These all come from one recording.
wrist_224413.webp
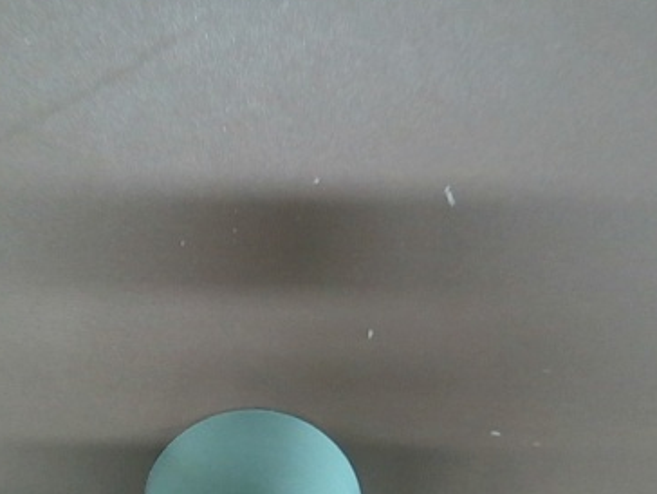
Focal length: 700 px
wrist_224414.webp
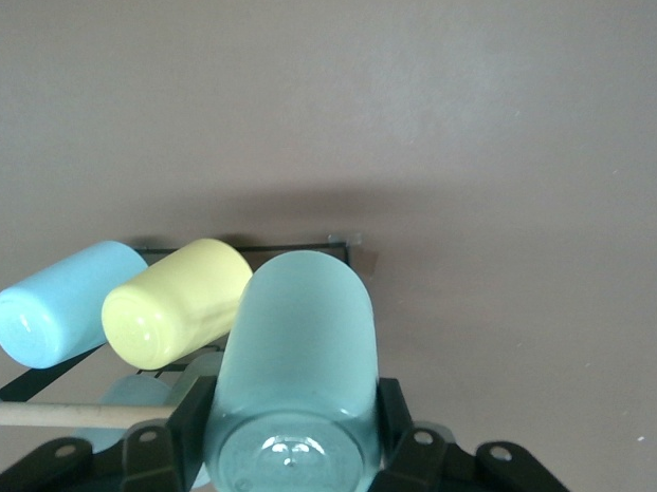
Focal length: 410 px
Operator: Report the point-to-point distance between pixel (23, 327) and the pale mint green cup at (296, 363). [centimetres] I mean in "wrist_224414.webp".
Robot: 21.8 centimetres
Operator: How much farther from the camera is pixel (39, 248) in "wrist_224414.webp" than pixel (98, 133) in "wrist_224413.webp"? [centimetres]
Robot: 21.0 centimetres
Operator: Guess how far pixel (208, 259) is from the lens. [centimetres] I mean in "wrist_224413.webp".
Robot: 21.4 centimetres
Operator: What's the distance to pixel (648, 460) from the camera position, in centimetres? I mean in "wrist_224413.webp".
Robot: 23.1 centimetres
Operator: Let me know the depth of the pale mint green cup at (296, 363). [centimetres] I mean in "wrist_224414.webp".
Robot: 13.6 centimetres
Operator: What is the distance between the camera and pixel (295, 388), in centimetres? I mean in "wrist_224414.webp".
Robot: 12.8 centimetres
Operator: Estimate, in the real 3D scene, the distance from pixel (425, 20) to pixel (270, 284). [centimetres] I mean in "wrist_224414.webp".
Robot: 26.8 centimetres
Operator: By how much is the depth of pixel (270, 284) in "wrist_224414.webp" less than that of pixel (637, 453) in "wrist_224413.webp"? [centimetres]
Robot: 4.6 centimetres
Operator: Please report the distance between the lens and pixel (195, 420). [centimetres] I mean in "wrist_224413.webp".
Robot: 22.3 centimetres
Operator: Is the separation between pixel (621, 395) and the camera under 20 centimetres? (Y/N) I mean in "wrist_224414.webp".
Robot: N
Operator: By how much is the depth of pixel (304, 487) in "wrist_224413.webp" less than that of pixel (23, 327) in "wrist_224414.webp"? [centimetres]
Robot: 6.1 centimetres
